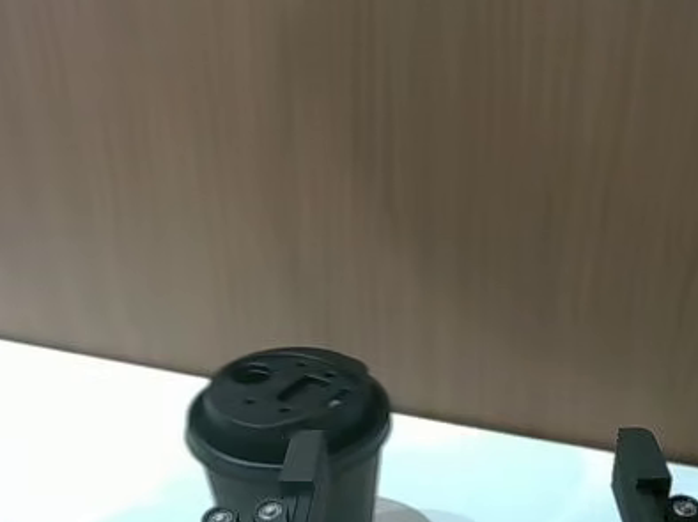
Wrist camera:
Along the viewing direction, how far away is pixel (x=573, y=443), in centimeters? approximately 43.6 cm
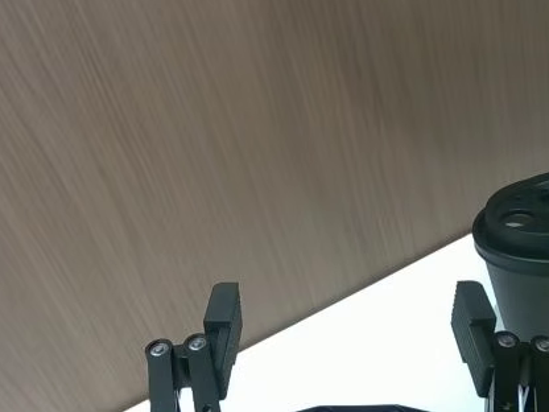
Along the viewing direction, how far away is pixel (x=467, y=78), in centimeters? approximately 42.4 cm
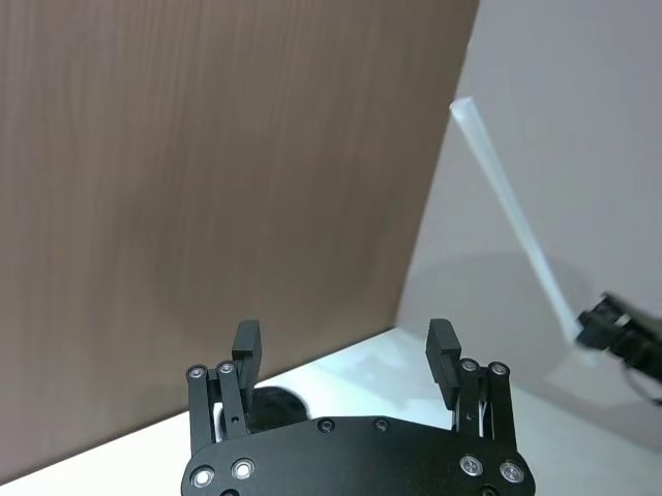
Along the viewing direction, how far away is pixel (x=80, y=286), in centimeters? approximately 36.0 cm
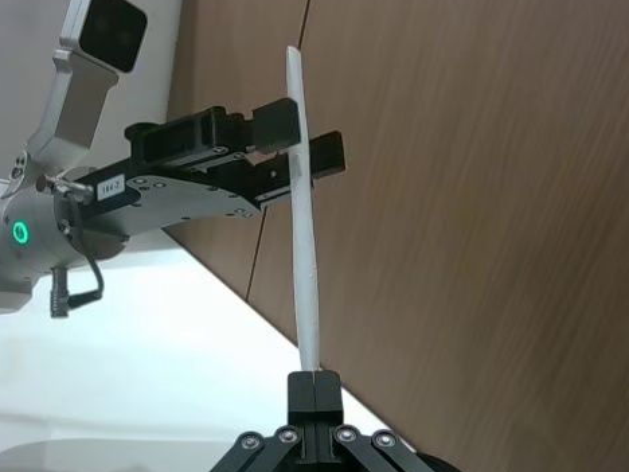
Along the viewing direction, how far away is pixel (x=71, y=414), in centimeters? approximately 50.9 cm
